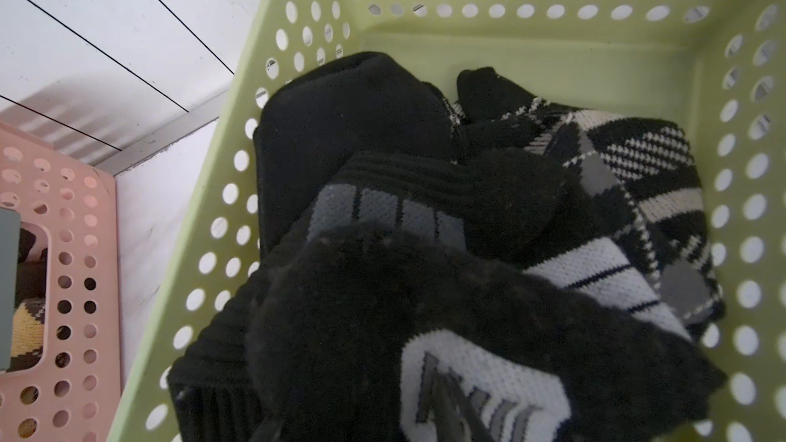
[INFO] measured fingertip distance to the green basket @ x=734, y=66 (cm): 19.8
